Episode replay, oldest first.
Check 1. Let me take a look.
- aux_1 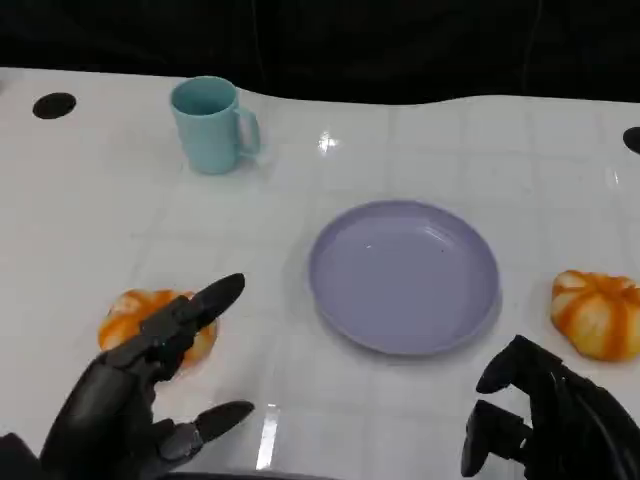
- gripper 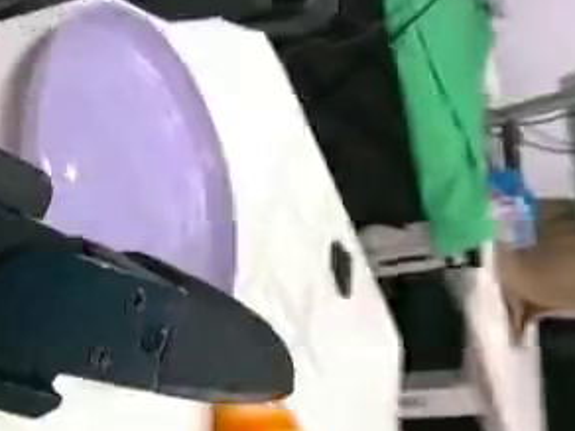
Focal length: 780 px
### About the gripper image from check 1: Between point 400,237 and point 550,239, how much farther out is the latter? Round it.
35 centimetres.

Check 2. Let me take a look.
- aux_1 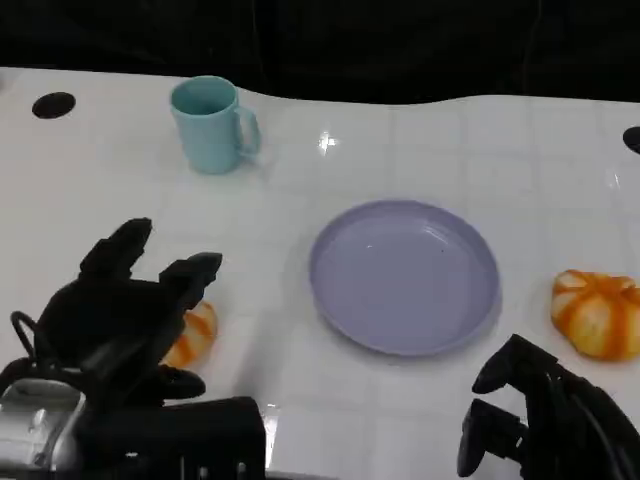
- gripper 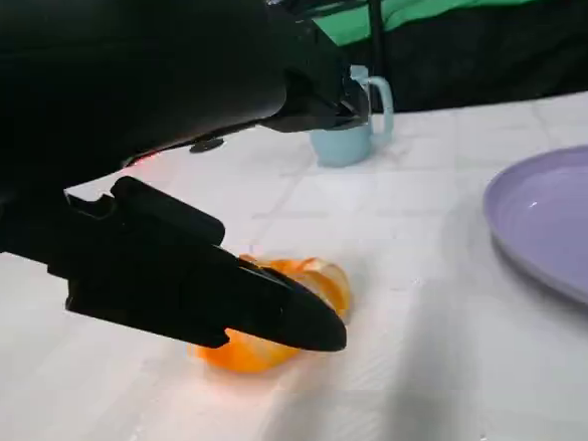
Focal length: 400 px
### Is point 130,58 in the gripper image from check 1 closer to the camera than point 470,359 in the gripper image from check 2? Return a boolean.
False

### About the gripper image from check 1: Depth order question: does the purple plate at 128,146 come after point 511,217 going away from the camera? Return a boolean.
False

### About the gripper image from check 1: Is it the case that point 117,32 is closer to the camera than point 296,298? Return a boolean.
True

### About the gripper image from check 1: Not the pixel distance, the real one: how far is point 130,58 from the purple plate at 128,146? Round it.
5 centimetres.

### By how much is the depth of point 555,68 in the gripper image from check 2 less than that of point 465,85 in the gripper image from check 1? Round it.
53 centimetres.

